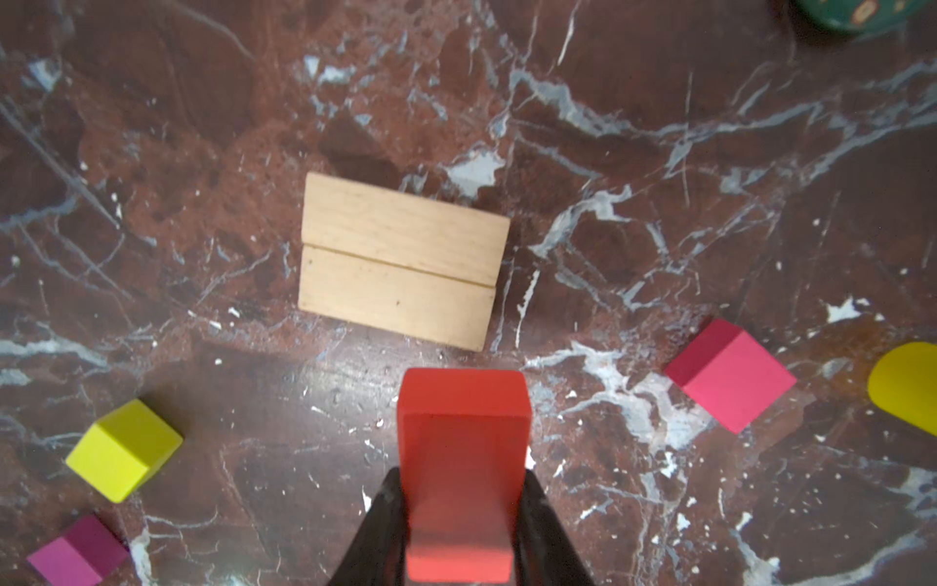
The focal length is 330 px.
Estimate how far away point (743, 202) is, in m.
0.126
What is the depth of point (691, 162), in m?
0.124
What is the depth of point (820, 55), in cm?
11.4
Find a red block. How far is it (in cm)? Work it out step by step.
Position in the image: (463, 411)
Edge pixels: (401, 475), (523, 476)
Size in pixels = √((523 - 401)² + (476 - 475)²) = 122 px
True size ≈ 2.9 cm
Depth = focal length × true size / size in pixels = 330 × 2.9 / 122 = 7.8 cm
